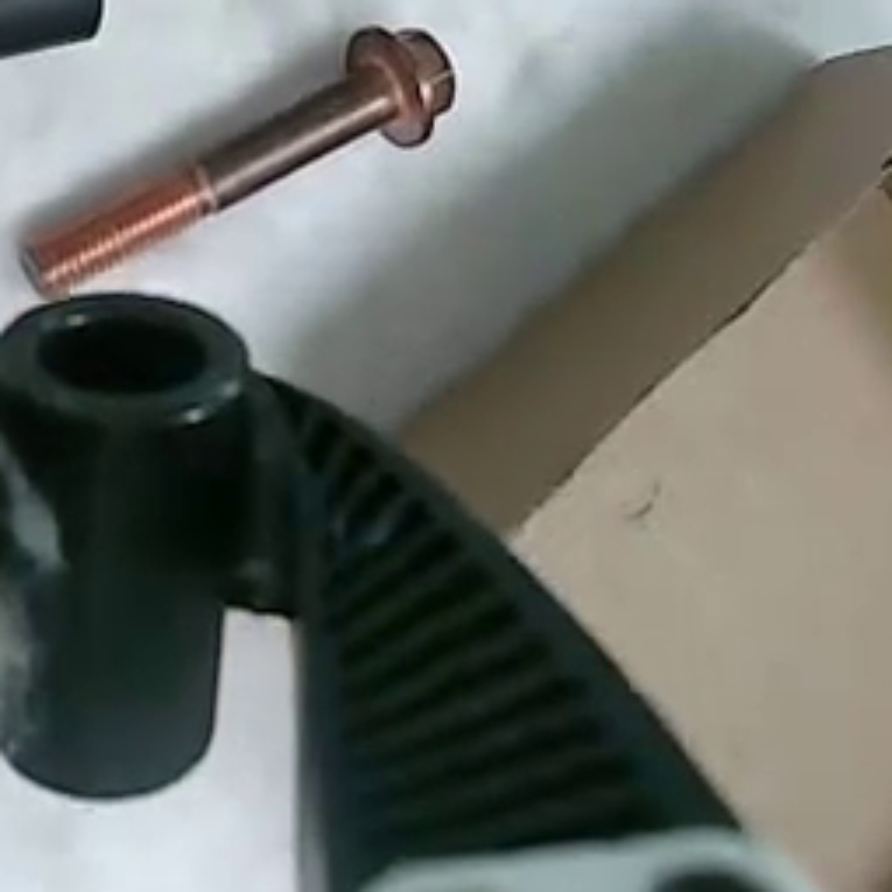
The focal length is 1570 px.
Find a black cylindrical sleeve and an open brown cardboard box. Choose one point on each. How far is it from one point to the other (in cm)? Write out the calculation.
Black cylindrical sleeve: pixel (113, 578), depth: about 12.0 cm
Open brown cardboard box: pixel (813, 459), depth: about 29.5 cm
Difference across the image: about 12.0 cm
Depth difference = 29.5 - 12.0 = 17.5 cm
Straight-line distance = sqrt(difference across the image^2 + depth difference^2) = sqrt(12.0^2 + 17.5^2) = 21.2 cm
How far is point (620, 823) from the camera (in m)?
0.09
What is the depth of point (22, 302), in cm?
23.5
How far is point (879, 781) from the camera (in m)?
0.29
